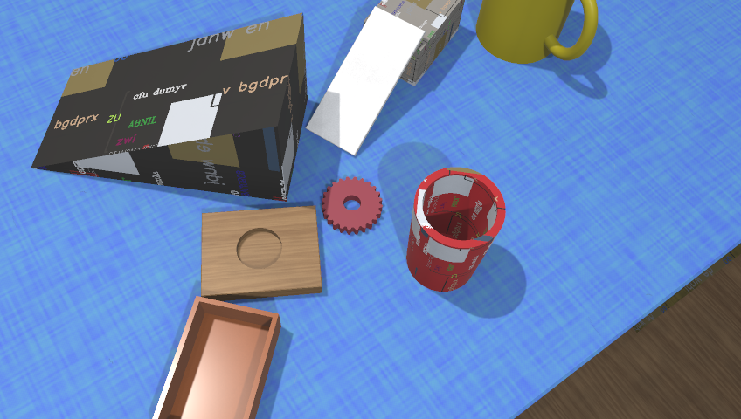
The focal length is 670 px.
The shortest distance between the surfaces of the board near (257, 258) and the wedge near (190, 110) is 1.1 cm.
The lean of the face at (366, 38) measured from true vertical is 63°.
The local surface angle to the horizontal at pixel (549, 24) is 90°.
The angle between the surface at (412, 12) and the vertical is 90°.
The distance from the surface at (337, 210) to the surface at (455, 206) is 8.7 cm.
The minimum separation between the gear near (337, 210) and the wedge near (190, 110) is 2.6 cm.
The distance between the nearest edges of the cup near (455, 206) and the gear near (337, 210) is 2.8 cm.
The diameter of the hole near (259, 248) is 3.1 cm.
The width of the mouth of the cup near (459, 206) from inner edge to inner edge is 4.6 cm.
